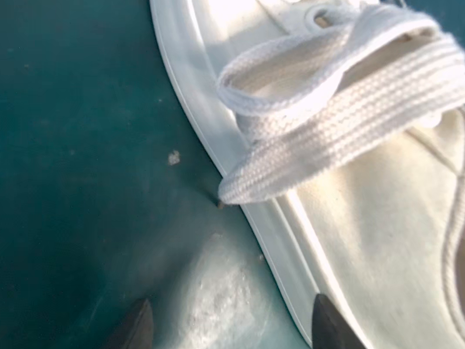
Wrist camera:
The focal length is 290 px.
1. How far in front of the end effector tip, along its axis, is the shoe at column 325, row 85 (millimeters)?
13 mm
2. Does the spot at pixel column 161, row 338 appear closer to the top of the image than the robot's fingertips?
no
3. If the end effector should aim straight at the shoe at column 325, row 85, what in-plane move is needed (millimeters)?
right: 26 mm; up: 64 mm
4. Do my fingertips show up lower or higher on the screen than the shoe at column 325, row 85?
lower
